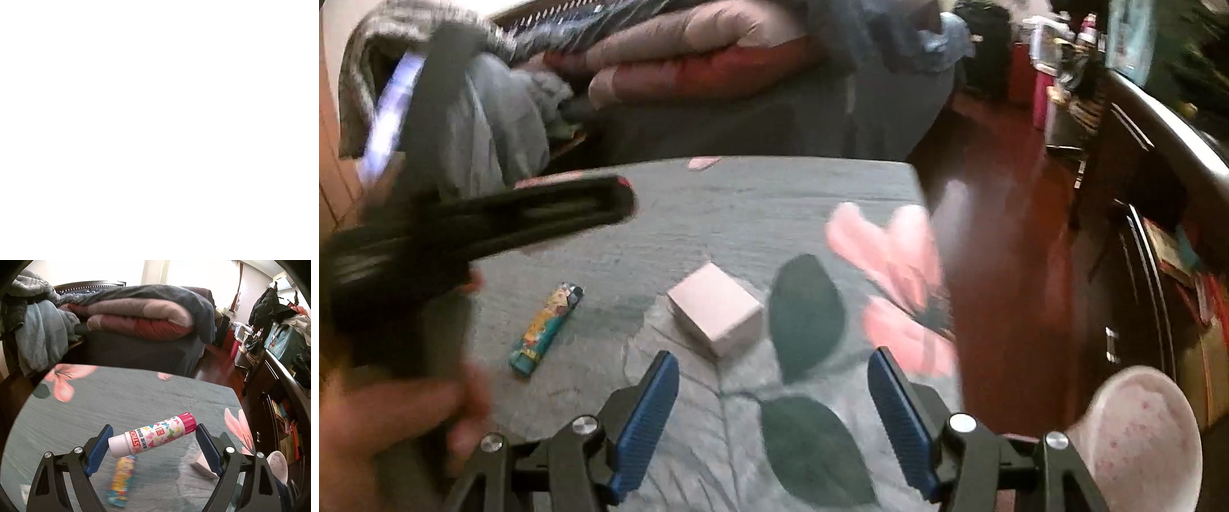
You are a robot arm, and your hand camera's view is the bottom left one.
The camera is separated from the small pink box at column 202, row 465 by 5.2 inches.
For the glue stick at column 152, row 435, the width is 0.8 inches.
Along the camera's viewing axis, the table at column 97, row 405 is 7.9 inches out.
